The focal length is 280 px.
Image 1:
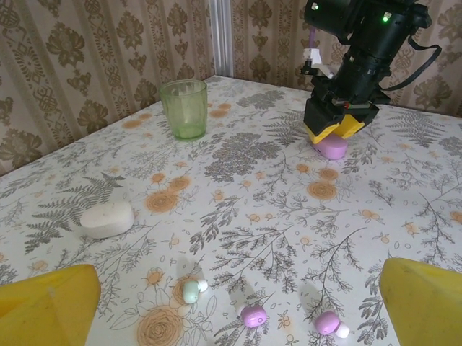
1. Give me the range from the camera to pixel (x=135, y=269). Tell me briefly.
The picture puts pixel (x=135, y=269) at a depth of 298 mm.
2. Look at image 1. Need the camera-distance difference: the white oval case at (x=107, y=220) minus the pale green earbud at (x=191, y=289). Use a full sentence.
The front-to-back separation from the pale green earbud at (x=191, y=289) back to the white oval case at (x=107, y=220) is 63 mm.
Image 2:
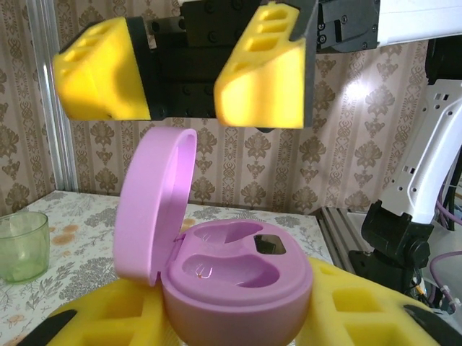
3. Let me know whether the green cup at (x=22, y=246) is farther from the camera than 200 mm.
Yes.
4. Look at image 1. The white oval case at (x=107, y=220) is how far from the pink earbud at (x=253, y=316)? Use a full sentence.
Between the pink earbud at (x=253, y=316) and the white oval case at (x=107, y=220), the distance is 196 mm.
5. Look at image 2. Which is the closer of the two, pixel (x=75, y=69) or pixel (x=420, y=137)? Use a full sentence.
When pixel (x=75, y=69) and pixel (x=420, y=137) are compared by distance to the camera, the closer is pixel (x=75, y=69).
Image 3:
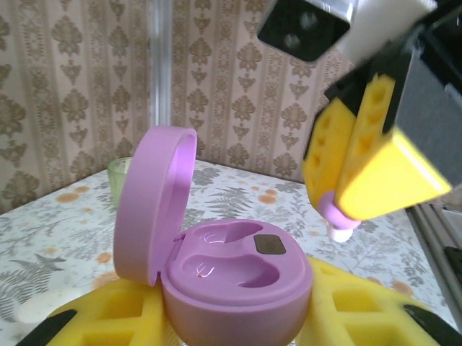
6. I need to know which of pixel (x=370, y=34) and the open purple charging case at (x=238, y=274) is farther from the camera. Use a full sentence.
In this photo, of pixel (x=370, y=34) and the open purple charging case at (x=238, y=274), the more distant one is pixel (x=370, y=34).
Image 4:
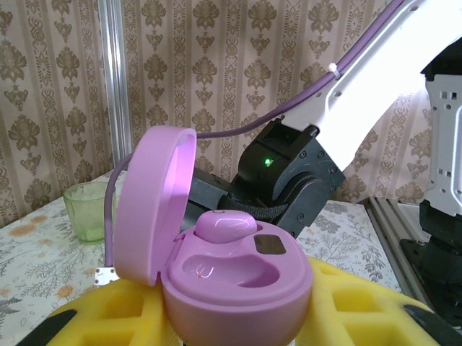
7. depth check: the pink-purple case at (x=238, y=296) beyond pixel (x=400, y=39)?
No.
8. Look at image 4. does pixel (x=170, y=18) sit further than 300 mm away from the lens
Yes.
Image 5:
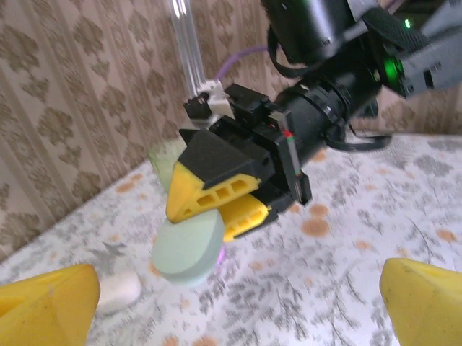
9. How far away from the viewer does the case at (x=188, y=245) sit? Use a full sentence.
As far as I can tell, the case at (x=188, y=245) is 173 mm from the camera.
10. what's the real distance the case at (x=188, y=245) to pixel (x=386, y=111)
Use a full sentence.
The vector from the case at (x=188, y=245) to pixel (x=386, y=111) has a length of 646 mm.
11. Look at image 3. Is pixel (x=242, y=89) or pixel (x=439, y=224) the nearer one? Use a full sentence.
Weighing pixel (x=242, y=89) against pixel (x=439, y=224) for camera distance, the nearer is pixel (x=439, y=224).
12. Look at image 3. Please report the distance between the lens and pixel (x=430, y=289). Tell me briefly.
The distance from the camera to pixel (x=430, y=289) is 414 mm.
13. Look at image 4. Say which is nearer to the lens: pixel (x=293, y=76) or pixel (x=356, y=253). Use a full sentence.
Of pixel (x=293, y=76) and pixel (x=356, y=253), the camera is closer to pixel (x=356, y=253).
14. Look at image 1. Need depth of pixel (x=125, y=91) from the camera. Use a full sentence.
Seen from the camera, pixel (x=125, y=91) lies at a depth of 616 mm.
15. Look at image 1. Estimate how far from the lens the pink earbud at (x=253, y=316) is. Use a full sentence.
The pink earbud at (x=253, y=316) appears at a camera distance of 238 mm.
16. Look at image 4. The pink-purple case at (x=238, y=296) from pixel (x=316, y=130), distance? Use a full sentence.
A straight line from the pink-purple case at (x=238, y=296) to pixel (x=316, y=130) would be 186 mm long.
